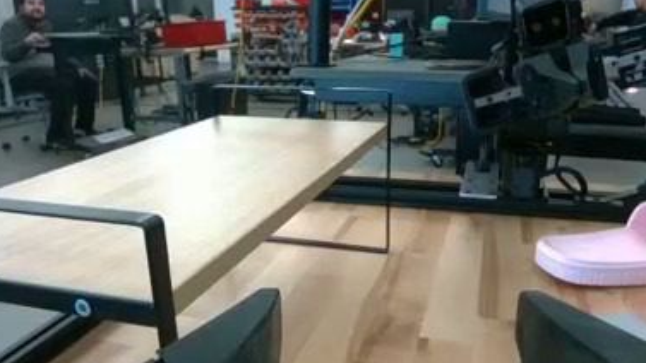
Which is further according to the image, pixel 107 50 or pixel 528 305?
pixel 107 50

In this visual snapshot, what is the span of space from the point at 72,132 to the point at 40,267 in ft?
12.181

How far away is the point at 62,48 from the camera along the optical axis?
11.194 ft

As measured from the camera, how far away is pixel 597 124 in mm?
863

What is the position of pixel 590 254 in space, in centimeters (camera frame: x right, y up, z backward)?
(26.1, -7.1, -52.3)

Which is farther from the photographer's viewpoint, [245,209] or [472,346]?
[472,346]

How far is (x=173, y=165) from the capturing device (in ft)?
1.279

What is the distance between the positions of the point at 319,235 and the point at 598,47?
343 mm

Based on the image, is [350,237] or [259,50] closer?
[350,237]

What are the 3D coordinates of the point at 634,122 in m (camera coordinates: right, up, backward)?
(0.486, 0.092, -0.843)

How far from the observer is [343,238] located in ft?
2.034

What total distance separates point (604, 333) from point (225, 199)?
258 millimetres

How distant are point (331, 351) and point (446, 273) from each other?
0.558 feet

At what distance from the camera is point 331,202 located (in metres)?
0.741

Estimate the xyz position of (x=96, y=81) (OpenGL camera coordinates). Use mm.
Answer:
(-1434, 633, -3641)

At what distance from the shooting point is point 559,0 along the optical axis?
52.3 centimetres

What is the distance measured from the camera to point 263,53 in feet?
11.505

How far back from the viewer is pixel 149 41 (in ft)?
11.603

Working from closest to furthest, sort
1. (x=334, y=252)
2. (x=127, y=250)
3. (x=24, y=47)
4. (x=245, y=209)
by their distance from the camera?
(x=127, y=250) → (x=245, y=209) → (x=334, y=252) → (x=24, y=47)

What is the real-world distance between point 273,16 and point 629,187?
9.960ft

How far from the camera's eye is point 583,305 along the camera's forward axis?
46.0cm

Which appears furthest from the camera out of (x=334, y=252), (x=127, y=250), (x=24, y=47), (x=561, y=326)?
(x=24, y=47)

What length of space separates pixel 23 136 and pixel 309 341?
4.110 metres
